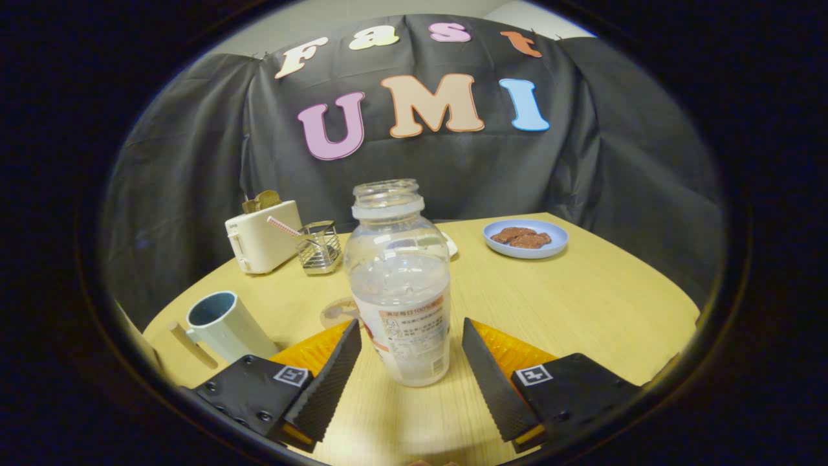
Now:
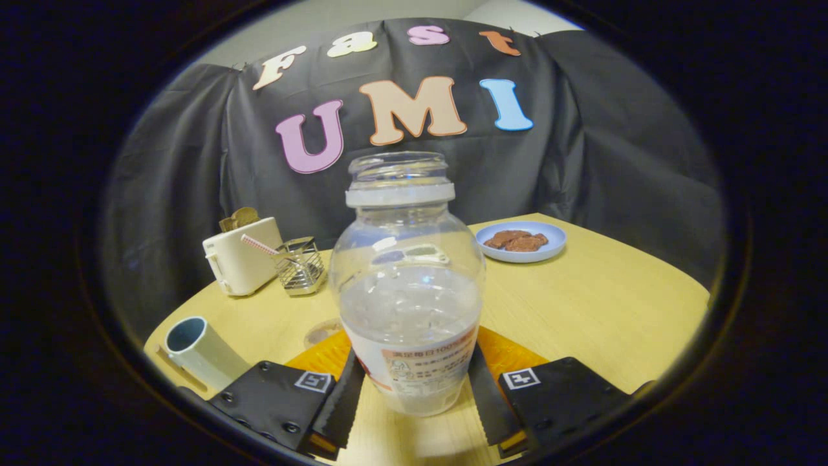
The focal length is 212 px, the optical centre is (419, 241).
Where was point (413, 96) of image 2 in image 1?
[433, 91]
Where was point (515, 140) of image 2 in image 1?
[531, 140]
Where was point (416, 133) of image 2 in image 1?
[435, 128]
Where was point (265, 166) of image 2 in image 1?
[286, 151]
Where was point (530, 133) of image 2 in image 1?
[545, 134]
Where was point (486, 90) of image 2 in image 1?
[505, 89]
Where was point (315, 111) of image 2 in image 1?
[338, 102]
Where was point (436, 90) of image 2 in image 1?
[457, 87]
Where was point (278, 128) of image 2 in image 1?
[300, 116]
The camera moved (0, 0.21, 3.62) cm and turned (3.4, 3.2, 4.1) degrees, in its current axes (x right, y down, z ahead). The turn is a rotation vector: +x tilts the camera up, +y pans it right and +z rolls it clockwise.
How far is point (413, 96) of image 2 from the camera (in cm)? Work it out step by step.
Same point in image 1: (433, 91)
Lens distortion: too large to triangulate
Depth by eye ≈ 58.1 cm
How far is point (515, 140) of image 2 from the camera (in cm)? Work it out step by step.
Same point in image 1: (531, 140)
Lens distortion: too large to triangulate
Depth by eye ≈ 61.4 cm
